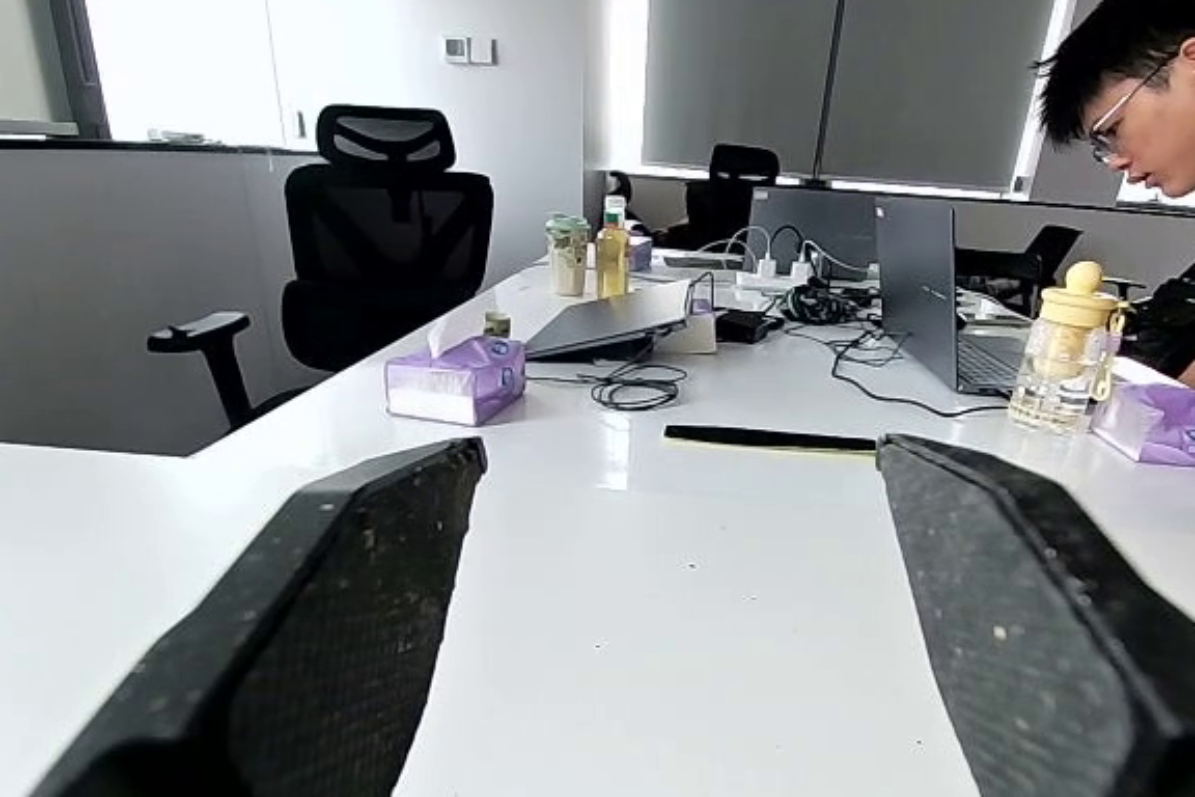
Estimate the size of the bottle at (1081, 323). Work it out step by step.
Actual span ≈ 18.2 cm
Edges: (1050, 430), (1098, 265)
Span in pixels = √((1098 − 1050)² + (430 − 265)²) = 172 px
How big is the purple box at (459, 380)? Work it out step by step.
Actual span ≈ 13.4 cm
Edges: (386, 380), (523, 380)
Span in pixels = 523 − 386 = 137 px
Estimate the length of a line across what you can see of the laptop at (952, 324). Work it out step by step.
Actual span ≈ 24.2 cm
Edges: (943, 199), (958, 392)
Span in pixels = √((958 − 943)² + (392 − 199)²) = 194 px
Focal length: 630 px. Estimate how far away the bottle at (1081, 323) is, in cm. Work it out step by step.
Distance = focal length × actual span / span in pixels = 630 × 18.2 / 172 = 66.7 cm
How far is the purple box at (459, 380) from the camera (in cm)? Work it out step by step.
Distance = focal length × actual span / span in pixels = 630 × 13.4 / 137 = 61.6 cm
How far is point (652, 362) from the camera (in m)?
0.84
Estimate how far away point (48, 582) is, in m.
0.36
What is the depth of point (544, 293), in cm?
121.2
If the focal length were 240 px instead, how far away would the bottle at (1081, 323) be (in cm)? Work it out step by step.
Distance = focal length × actual span / span in pixels = 240 × 18.2 / 172 = 25.4 cm
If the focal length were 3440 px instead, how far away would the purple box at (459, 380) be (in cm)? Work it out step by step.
Distance = focal length × actual span / span in pixels = 3440 × 13.4 / 137 = 336.5 cm
